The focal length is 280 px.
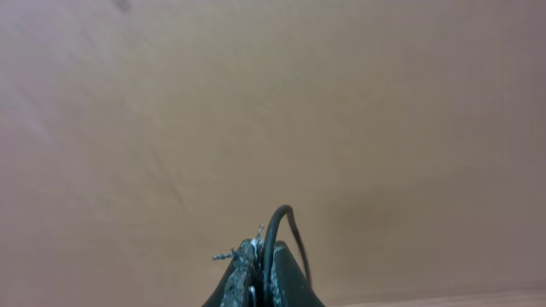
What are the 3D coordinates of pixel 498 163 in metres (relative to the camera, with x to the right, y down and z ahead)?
(0.266, 0.013, 0.320)

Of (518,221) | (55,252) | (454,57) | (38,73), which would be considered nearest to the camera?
(454,57)

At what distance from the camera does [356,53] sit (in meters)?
0.280

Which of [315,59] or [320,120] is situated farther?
[320,120]

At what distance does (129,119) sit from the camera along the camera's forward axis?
34.5cm

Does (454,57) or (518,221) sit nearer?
(454,57)

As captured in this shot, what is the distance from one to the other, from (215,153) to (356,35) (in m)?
0.211

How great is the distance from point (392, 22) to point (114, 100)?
32.0cm

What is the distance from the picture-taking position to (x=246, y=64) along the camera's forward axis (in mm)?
298

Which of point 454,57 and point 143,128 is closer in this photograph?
point 454,57

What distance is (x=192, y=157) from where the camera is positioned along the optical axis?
0.361 m

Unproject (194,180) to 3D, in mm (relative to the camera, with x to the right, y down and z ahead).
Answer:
(-105, 39, 378)

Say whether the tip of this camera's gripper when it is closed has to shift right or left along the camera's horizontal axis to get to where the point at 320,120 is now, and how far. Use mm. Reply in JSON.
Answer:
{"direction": "right", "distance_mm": 57}

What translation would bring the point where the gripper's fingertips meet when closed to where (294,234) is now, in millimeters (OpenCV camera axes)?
(35, 85, 310)

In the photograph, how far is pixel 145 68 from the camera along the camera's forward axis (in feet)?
1.023

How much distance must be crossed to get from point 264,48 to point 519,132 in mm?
292

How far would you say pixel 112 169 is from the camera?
384 millimetres

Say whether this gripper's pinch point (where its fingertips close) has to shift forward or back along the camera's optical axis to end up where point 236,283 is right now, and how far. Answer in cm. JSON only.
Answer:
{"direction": "back", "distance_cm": 3.2}

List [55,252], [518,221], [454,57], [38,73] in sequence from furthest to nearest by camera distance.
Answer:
[55,252], [518,221], [38,73], [454,57]

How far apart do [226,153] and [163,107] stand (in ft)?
0.310

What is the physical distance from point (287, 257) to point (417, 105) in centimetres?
28.1

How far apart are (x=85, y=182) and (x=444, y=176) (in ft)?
1.597

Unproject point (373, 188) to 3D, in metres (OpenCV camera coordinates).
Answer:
(0.131, 0.046, 0.354)

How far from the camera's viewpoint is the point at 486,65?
27.2cm

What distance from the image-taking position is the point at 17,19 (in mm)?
302

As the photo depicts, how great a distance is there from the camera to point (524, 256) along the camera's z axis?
383mm

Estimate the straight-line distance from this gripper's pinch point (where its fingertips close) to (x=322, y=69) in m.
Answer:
0.237
